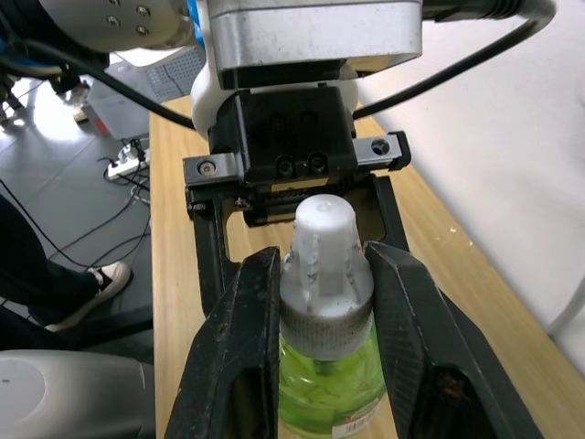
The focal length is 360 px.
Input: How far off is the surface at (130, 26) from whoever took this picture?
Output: Its depth is about 172 millimeters.
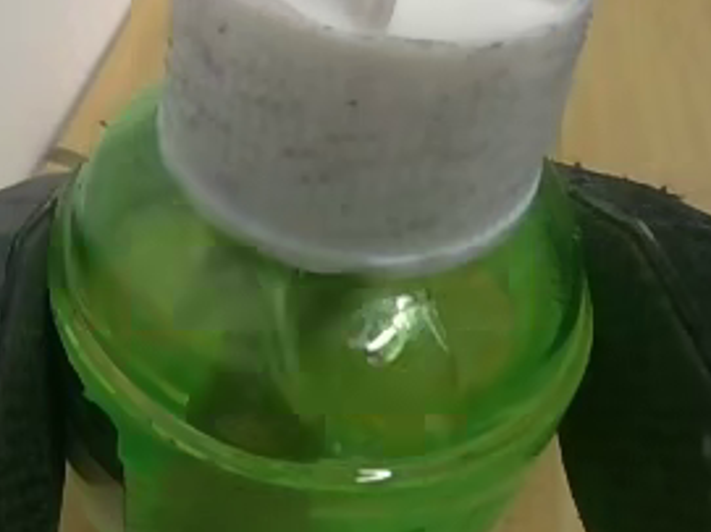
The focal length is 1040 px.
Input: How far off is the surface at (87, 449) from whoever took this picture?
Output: Its depth is about 76 millimeters.
